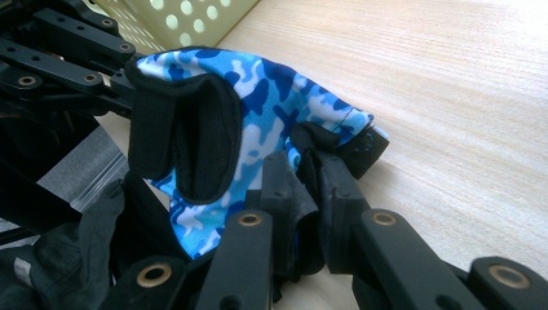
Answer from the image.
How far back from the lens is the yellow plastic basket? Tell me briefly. From the viewpoint of this photo, the yellow plastic basket is 0.187 metres away.
